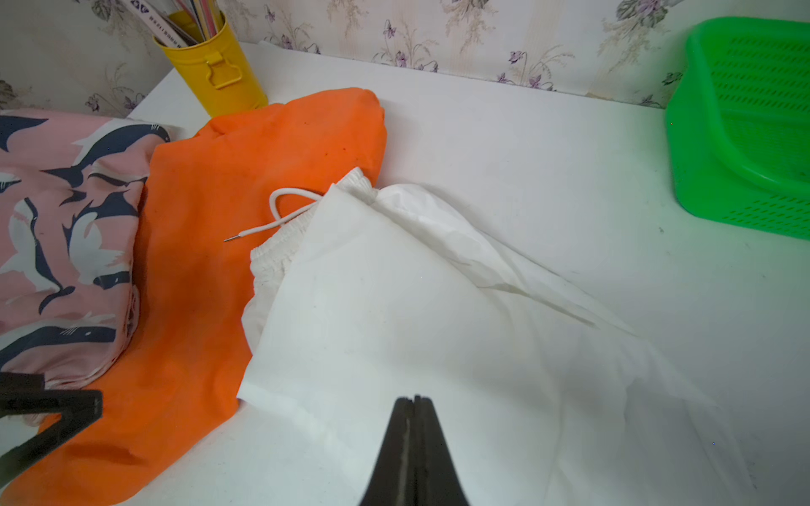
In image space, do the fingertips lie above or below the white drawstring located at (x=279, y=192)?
The fingertips appear below the white drawstring located at (x=279, y=192) in the 2D image.
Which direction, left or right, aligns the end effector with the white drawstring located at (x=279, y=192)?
Left, I think.
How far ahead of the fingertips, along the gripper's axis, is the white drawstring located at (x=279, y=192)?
That'd be 272 mm.
